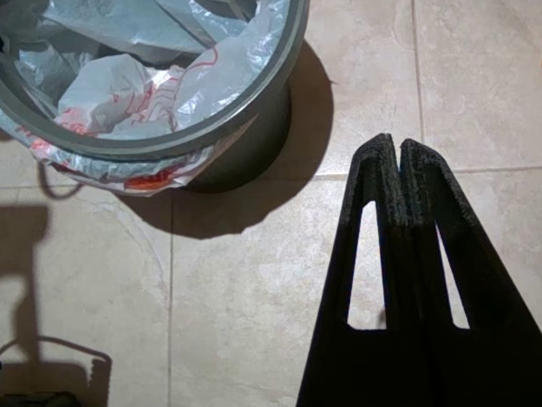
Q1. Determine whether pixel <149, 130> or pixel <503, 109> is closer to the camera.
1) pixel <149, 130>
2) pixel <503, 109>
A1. 1)

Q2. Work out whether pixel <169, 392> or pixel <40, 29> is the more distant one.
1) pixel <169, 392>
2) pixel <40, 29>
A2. 1)

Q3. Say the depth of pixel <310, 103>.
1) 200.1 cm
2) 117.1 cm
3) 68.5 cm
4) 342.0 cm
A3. 3)

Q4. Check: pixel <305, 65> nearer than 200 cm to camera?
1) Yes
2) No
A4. 1)

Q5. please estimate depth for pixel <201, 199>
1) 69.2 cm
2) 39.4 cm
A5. 1)

